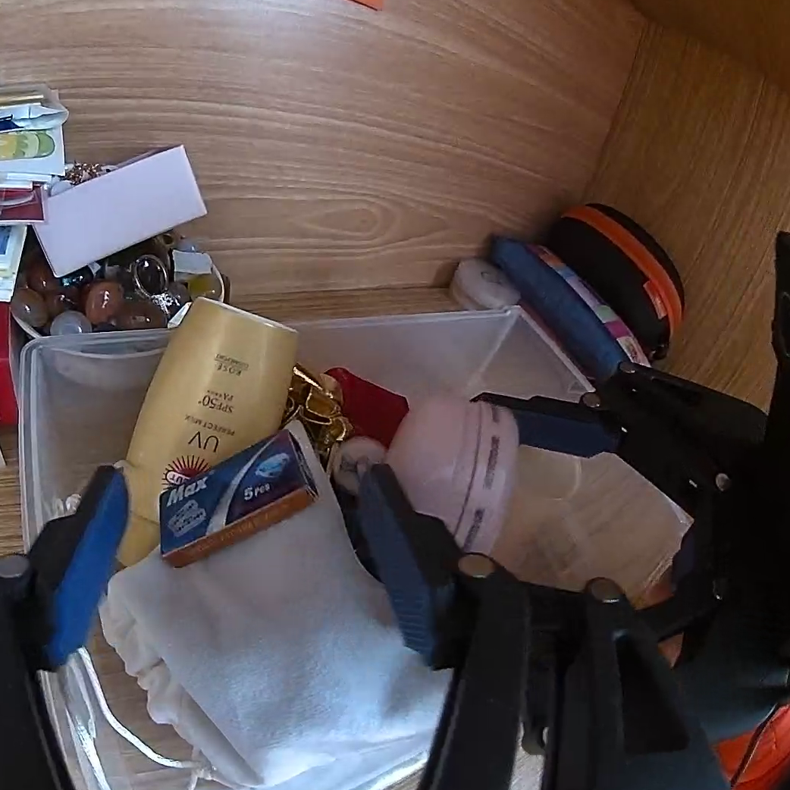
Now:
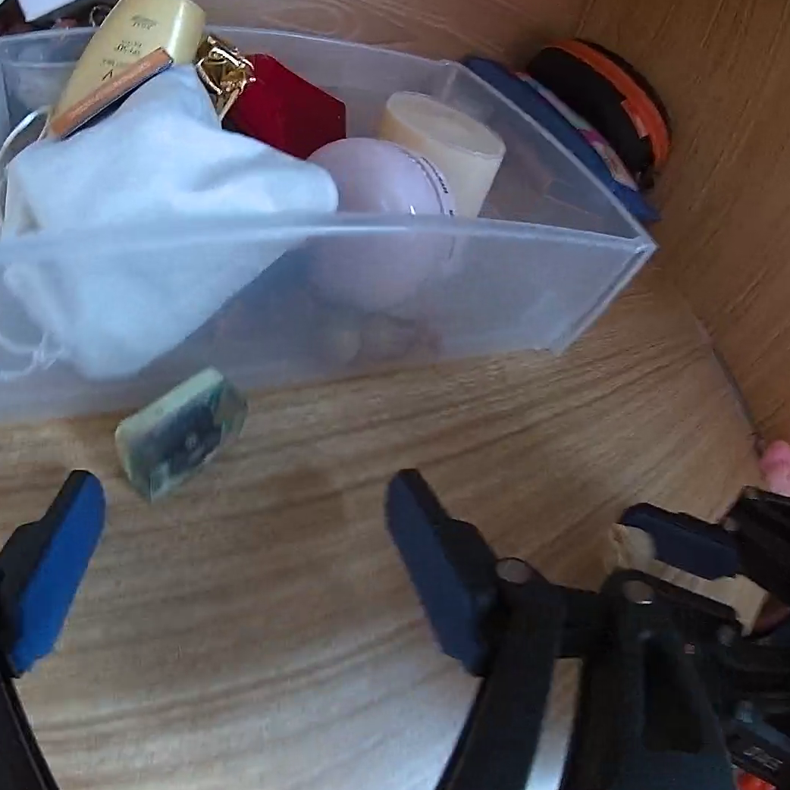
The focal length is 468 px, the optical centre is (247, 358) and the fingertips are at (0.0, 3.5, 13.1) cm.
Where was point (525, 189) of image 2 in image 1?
[576, 459]
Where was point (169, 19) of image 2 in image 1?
[258, 358]
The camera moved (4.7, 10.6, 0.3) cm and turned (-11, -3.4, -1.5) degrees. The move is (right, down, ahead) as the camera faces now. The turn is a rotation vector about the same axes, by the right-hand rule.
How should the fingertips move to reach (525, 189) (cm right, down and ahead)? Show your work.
In image 1: (576, 459)
Lens distortion: too large to triangulate
Depth by eye ≈ 19.5 cm
Right of the camera ≈ 14.1 cm
Down from the camera ≈ -8.6 cm
Offset = (right, down, depth) - fingertips = (14.1, -8.6, 19.5) - (0.0, 3.5, 13.1) = (14.1, -12.1, 6.4) cm
Between the fingers? no
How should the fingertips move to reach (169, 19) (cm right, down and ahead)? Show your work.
In image 1: (258, 358)
Lens distortion: too large to triangulate
Depth by eye ≈ 14.6 cm
Right of the camera ≈ -3.0 cm
Down from the camera ≈ -13.3 cm
Offset = (right, down, depth) - fingertips = (-3.0, -13.3, 14.6) - (0.0, 3.5, 13.1) = (-3.0, -16.8, 1.5) cm
Between the fingers? no
